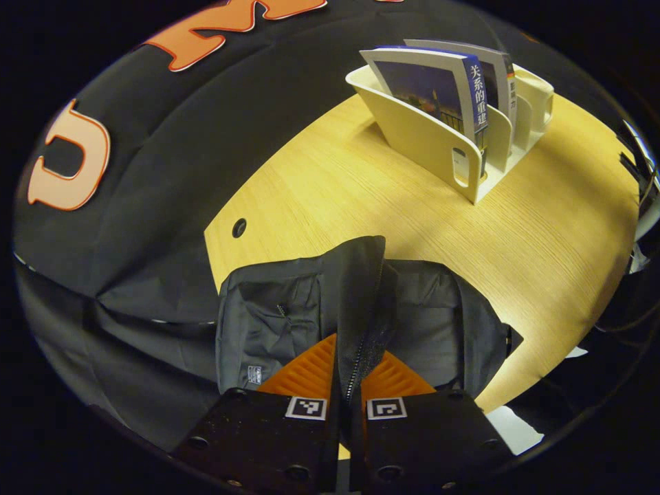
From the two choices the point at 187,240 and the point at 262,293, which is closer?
the point at 262,293

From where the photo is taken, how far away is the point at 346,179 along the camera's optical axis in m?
0.407

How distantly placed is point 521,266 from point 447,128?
8.91 inches

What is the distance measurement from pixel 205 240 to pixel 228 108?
0.441m

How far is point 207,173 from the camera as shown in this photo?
0.480 meters

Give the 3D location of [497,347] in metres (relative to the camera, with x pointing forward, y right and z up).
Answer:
(0.183, 0.203, -0.138)

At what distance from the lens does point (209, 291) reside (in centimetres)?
78.3

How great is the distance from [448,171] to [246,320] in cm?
40.8

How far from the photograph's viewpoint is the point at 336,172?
1.396 feet

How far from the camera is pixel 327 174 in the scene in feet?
1.431

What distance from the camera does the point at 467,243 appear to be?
10.51 inches

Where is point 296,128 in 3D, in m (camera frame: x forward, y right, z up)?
(0.519, -0.095, 0.369)

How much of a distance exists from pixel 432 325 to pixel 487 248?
14.4 centimetres

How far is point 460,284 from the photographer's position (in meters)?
0.225

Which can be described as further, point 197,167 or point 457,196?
point 197,167

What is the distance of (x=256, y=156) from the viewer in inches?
20.81

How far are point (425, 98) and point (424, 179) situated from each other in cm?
16.2

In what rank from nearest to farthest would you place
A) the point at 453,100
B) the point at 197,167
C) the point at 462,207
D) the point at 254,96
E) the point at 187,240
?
the point at 453,100 < the point at 462,207 < the point at 254,96 < the point at 197,167 < the point at 187,240

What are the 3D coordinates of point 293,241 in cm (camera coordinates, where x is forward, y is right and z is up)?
(41.8, -6.9, 1.3)

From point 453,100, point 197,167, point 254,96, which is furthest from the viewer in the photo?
point 197,167

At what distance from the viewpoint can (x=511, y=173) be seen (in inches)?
9.89

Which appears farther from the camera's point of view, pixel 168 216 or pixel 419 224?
pixel 168 216

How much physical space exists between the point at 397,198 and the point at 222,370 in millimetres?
448
